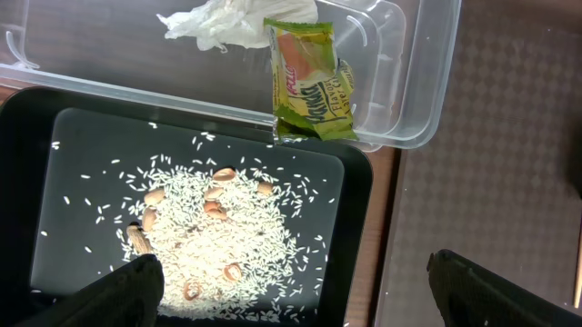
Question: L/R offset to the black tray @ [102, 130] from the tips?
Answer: left 156 mm

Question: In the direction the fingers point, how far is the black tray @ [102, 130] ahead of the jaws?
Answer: roughly 156 mm

